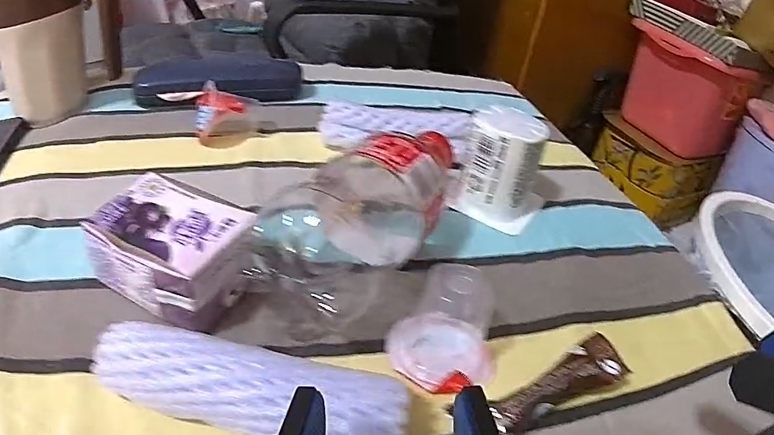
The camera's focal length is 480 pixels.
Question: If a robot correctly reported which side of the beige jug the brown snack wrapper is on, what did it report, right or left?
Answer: right

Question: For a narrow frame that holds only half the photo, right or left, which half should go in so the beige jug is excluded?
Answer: right

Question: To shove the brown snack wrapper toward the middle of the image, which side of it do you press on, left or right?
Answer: right

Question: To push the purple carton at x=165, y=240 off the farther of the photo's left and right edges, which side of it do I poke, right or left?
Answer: left

